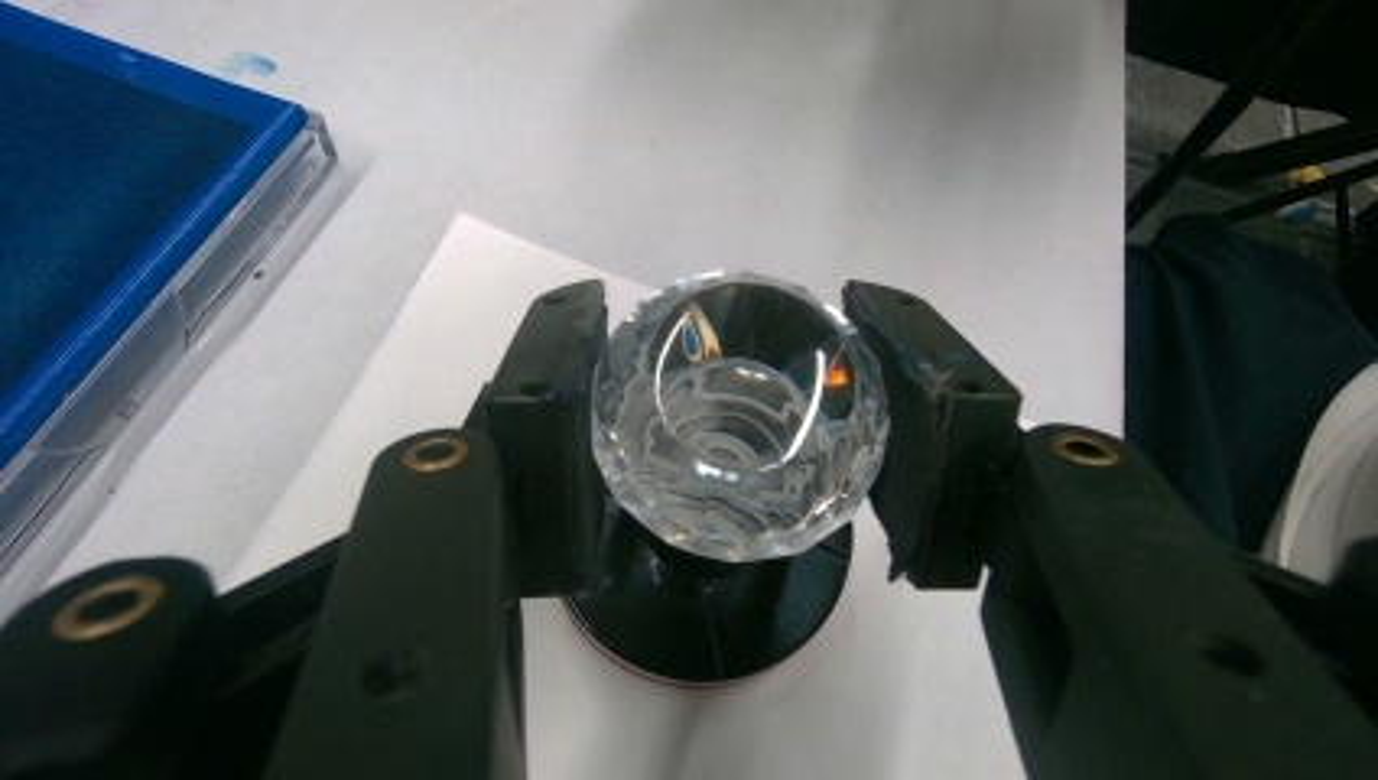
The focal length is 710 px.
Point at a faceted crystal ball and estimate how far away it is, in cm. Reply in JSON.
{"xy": [739, 411], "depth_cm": 8.9}
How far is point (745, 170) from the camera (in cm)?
18.0
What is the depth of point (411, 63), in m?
0.18
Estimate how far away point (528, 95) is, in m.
0.18
